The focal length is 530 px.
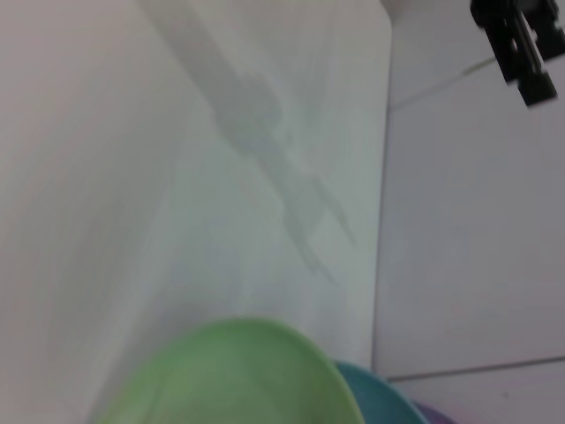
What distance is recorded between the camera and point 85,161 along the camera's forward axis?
0.37 m

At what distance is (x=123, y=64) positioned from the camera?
418 mm

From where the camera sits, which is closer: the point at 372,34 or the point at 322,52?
the point at 322,52

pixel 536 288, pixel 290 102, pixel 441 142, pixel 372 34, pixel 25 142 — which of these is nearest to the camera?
pixel 25 142

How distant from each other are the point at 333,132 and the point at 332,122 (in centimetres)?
1.4

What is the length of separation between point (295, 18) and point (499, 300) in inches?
15.63

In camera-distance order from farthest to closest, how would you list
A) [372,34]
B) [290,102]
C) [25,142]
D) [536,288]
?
1. [372,34]
2. [290,102]
3. [536,288]
4. [25,142]

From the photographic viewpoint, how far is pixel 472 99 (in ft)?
2.22

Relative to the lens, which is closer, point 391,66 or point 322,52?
point 322,52

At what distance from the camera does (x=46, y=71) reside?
362mm

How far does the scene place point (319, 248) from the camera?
55.5cm

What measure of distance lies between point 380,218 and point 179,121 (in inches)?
12.38

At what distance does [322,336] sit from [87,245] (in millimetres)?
253

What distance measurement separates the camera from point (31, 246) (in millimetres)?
322

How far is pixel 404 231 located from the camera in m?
0.63

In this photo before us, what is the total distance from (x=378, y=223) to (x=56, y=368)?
437mm

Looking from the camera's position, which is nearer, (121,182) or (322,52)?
(121,182)

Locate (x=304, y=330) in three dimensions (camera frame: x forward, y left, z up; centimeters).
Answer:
(49.9, -1.5, -11.0)

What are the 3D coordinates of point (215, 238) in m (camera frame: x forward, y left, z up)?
(0.443, 0.060, -0.021)

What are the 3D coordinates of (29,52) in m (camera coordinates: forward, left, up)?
(0.356, 0.170, 0.106)

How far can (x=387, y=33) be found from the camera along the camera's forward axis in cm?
87.2

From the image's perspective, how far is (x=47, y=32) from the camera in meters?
0.37

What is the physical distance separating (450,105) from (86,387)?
1.825 ft
